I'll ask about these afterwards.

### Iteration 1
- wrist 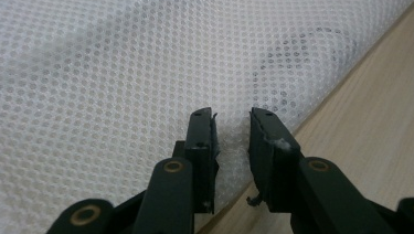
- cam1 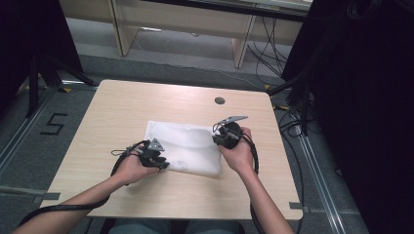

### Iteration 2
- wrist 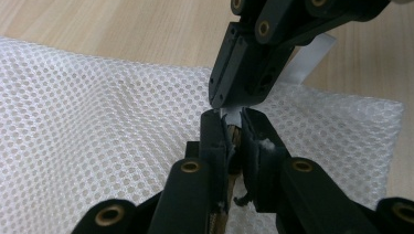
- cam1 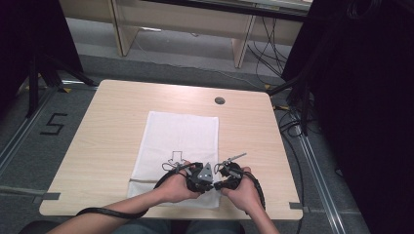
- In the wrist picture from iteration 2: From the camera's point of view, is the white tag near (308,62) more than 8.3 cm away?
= yes
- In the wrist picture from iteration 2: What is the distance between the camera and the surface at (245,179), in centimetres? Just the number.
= 8.6
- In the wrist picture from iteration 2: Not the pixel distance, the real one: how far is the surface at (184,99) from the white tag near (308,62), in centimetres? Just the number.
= 6.5
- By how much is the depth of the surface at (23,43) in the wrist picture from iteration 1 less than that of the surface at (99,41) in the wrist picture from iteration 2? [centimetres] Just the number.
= 2.1
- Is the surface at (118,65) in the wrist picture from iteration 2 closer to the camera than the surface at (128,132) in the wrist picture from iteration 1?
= no
